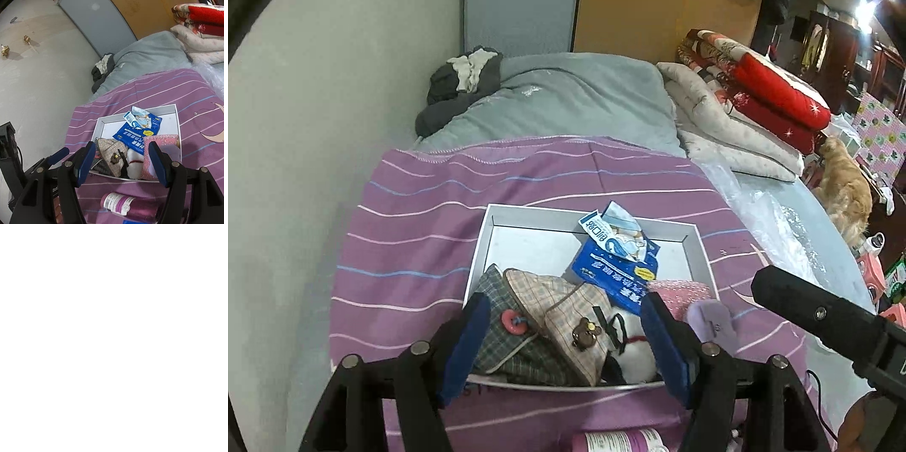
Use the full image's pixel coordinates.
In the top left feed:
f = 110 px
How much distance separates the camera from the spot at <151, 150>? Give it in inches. 3.9 in from the camera.
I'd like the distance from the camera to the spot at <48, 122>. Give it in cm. It's roughly 50.2 cm from the lens.
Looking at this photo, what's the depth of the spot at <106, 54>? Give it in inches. Looks like 38.3 in.
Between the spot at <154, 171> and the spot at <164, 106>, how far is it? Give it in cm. 17.5 cm
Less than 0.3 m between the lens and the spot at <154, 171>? yes
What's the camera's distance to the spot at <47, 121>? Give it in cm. I'd estimate 49.5 cm.
